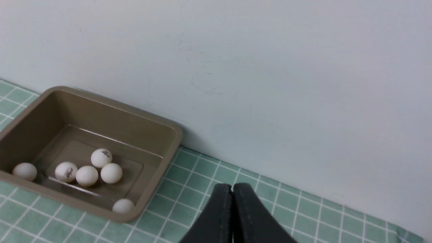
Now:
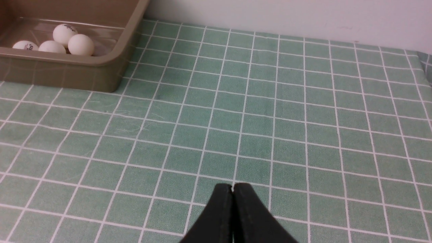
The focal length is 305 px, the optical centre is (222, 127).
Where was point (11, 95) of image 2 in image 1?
[47, 209]
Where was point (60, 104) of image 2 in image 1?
[83, 228]
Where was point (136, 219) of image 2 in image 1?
out of view
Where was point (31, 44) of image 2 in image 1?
[71, 167]
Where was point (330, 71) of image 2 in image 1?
[315, 234]
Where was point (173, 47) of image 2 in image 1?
[187, 180]
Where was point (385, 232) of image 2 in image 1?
out of view
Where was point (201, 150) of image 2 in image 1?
out of view
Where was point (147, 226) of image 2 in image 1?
out of view
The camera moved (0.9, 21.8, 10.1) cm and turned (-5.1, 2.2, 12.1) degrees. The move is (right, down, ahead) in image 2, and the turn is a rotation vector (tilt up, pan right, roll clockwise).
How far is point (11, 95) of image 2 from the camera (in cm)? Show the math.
In image 1: (47, 209)
Lens distortion: small
Corrected for the turn = (47, 209) rotated by (5.1, -2.2, -12.1) degrees = (54, 218)
Parallax in y = 218 − 95 = 123 px
Pixels from centre = 218 − 127 = 91 px
Depth = (focal length × move down − pixels from centre × move ahead) ÷ parallax = (305 × 21.8 − 91 × 10.1) ÷ 123 = (6649 − 919.1) ÷ 123 = 5729.9 ÷ 123 = 46.6 cm
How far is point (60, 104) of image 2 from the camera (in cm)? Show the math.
In image 1: (83, 228)
Lens distortion: small
Corrected for the turn = (83, 228) rotated by (5.1, -2.2, -12.1) degrees = (94, 228)
Parallax in y = 228 − 104 = 124 px
Pixels from centre = 228 − 127 = 101 px
Depth = (focal length × move down − pixels from centre × move ahead) ÷ parallax = (305 × 21.8 − 101 × 10.1) ÷ 124 = (6649 − 1020.1) ÷ 124 = 5628.9 ÷ 124 = 45.4 cm
